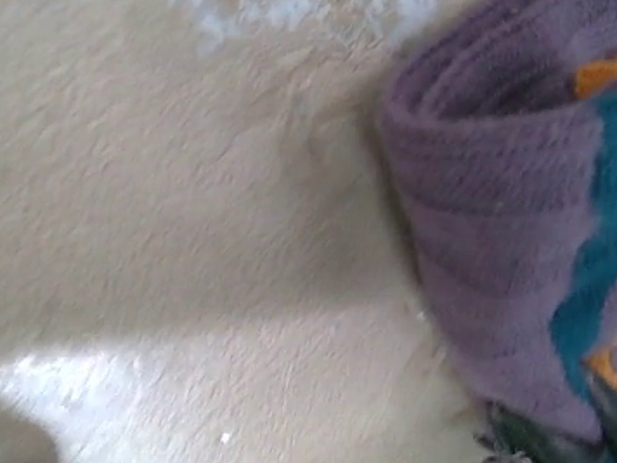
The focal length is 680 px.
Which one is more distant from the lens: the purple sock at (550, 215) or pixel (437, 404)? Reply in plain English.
Pixel (437, 404), by depth.
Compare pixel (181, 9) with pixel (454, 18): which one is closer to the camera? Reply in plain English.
Pixel (181, 9), by the look of it.
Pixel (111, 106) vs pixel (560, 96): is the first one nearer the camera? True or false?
true
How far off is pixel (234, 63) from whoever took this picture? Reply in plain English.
Approximately 9.0 cm.
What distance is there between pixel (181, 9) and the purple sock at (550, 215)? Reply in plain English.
Close to 5.3 cm.
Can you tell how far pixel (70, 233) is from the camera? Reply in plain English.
Depth: 8.4 cm.
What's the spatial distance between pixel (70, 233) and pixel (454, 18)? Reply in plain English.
They're about 6.8 cm apart.
